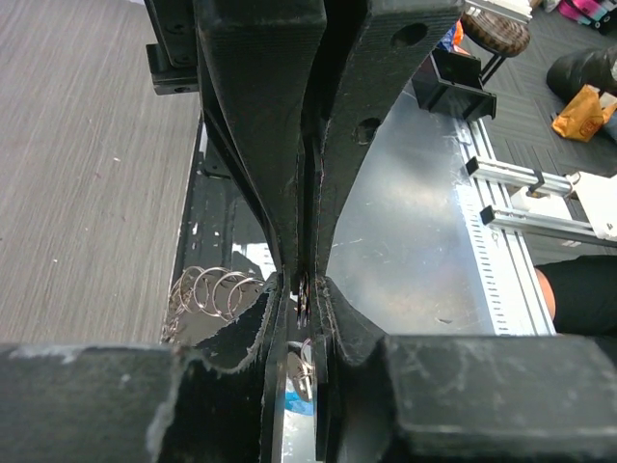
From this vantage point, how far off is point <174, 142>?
55.1 cm
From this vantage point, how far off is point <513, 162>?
227.9 cm
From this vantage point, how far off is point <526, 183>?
75.3 cm
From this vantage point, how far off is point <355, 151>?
11.2 cm
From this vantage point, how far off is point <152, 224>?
48.0 cm
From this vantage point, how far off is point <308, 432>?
41.8 cm
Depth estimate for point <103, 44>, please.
59.8 cm
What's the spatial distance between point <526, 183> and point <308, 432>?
63.7 cm
